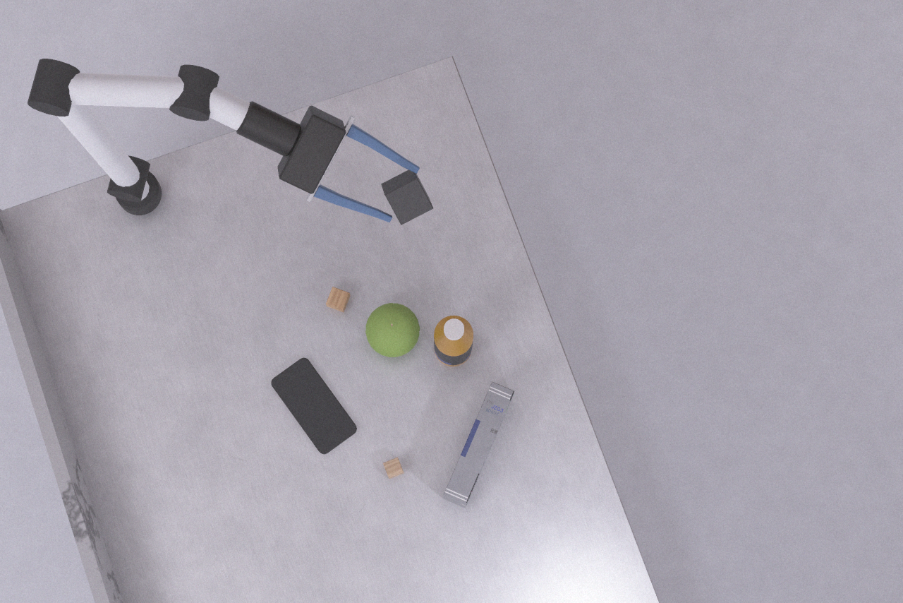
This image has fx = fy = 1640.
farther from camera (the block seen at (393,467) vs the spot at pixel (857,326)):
the spot at pixel (857,326)
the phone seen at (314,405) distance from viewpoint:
2.53 m
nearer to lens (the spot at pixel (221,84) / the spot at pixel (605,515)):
the spot at pixel (605,515)
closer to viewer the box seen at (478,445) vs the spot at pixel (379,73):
the box seen at (478,445)
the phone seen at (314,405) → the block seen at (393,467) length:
0.16 m
